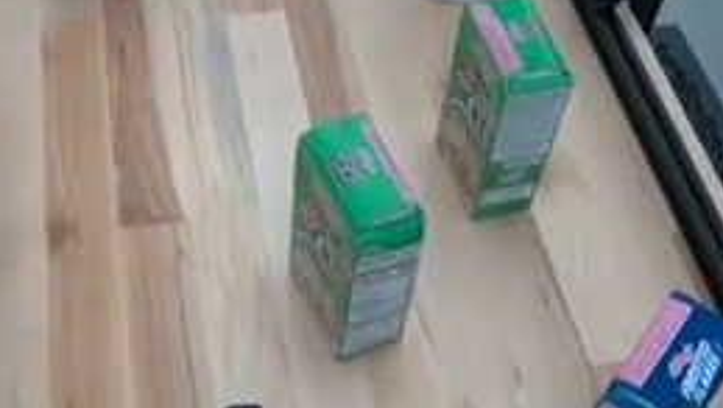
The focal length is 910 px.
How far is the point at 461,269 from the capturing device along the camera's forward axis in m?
0.572

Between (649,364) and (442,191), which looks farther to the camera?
(442,191)

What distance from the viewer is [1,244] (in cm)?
55.9

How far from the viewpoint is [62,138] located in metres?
0.615

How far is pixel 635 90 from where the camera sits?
670 millimetres

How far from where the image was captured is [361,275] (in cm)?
45.4

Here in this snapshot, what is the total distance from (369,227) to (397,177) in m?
0.030

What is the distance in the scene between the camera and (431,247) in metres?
0.581

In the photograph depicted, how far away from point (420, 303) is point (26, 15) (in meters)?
0.370

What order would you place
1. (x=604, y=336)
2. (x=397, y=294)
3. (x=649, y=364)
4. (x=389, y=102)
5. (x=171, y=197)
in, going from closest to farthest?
(x=649, y=364) → (x=397, y=294) → (x=604, y=336) → (x=171, y=197) → (x=389, y=102)

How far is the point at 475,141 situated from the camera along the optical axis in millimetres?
564

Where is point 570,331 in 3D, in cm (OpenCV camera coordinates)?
(12.9, 7.9, 54.9)

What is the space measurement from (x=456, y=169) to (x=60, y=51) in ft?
0.975

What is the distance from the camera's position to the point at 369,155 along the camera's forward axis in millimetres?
453

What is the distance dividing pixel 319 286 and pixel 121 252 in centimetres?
13.5

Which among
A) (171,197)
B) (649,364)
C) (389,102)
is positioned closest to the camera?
(649,364)

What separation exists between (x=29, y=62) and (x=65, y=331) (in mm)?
226

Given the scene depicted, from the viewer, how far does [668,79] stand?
674 mm

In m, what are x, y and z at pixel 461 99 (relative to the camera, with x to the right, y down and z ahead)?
(0.063, -0.064, 0.573)

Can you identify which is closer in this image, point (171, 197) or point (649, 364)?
point (649, 364)

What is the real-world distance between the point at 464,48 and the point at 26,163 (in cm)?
29.1

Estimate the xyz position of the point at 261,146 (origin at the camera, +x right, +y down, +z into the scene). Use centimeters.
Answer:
(-6.8, -3.7, 62.4)

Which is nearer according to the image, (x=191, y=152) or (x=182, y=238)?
(x=182, y=238)
